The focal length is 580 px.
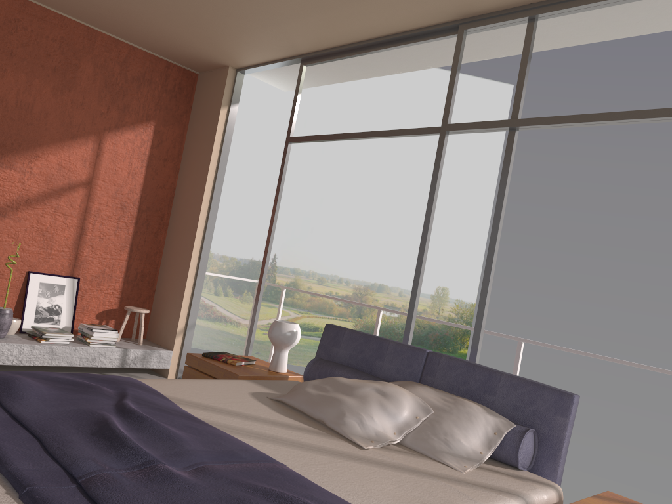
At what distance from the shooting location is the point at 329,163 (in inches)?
904

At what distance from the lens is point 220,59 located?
5689 mm

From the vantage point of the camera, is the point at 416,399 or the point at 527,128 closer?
the point at 416,399

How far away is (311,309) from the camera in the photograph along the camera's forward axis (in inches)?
895

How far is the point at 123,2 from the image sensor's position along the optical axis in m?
4.75

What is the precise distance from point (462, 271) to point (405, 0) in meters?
20.2

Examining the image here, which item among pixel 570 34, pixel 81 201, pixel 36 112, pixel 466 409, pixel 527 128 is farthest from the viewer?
pixel 81 201

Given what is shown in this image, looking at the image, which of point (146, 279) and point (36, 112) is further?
point (146, 279)

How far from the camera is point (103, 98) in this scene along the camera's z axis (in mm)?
5566

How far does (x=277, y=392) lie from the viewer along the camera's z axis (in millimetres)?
3288

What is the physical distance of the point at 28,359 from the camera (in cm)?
478

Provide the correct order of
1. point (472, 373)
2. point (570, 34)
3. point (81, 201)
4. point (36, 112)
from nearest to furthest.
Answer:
point (472, 373) < point (570, 34) < point (36, 112) < point (81, 201)

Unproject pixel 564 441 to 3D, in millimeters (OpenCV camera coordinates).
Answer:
(1031, 853, 2623)

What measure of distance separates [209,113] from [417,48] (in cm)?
237

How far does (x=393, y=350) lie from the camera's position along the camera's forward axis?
134 inches

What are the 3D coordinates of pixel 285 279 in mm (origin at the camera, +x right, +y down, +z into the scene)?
(-1981, 1086, 22669)

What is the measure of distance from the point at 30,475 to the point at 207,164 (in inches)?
178

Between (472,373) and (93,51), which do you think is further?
(93,51)

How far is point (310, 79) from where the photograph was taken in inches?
228

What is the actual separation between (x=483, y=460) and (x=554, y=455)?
14.4 inches

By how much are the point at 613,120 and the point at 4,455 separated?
314cm

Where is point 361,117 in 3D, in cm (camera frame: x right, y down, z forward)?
(103, -534, 2314)

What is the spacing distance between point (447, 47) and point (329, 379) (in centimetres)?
281
